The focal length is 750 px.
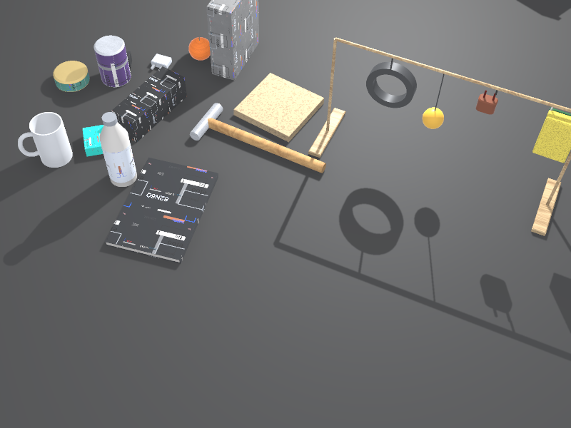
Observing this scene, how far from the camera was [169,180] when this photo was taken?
5.517 feet

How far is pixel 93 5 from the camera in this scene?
207.7cm

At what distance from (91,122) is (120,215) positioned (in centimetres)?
31.1

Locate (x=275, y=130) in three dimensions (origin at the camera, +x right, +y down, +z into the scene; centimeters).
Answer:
(-2.3, -19.8, 177.1)

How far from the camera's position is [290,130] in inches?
69.69

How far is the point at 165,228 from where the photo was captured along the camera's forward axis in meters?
1.60

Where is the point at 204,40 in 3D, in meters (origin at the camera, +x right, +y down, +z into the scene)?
(-0.207, -0.444, 1.913)

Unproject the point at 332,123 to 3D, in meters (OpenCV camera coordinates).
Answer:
(0.112, -0.217, 1.798)

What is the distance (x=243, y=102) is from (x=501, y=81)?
665 mm

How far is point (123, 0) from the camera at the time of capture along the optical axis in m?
2.09

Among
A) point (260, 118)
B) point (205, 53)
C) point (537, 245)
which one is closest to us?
point (537, 245)

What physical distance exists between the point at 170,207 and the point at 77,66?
50.5 cm

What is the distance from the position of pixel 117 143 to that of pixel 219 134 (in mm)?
290

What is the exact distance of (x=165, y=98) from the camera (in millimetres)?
1783

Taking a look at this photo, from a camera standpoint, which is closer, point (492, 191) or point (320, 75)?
point (492, 191)

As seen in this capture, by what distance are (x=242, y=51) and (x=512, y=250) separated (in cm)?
82.0

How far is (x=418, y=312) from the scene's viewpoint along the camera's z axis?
4.924ft

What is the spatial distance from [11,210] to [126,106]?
0.35m

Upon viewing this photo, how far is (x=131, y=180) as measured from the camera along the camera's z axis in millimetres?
1683

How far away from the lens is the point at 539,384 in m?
1.41

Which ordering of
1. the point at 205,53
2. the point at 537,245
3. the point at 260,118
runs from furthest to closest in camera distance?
the point at 205,53 > the point at 260,118 > the point at 537,245

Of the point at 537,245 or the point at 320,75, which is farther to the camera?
the point at 320,75

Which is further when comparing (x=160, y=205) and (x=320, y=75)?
(x=320, y=75)
